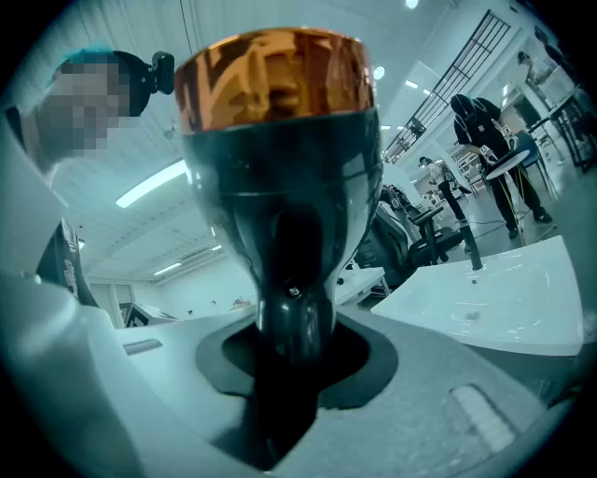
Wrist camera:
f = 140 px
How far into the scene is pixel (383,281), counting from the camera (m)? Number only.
0.974

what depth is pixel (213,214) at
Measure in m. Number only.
0.060

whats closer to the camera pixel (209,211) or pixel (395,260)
pixel (209,211)

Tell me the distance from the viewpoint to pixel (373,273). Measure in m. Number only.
0.983

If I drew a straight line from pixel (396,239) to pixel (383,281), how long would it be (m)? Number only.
0.376

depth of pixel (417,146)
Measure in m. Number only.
3.758

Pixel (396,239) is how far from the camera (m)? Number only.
1.061

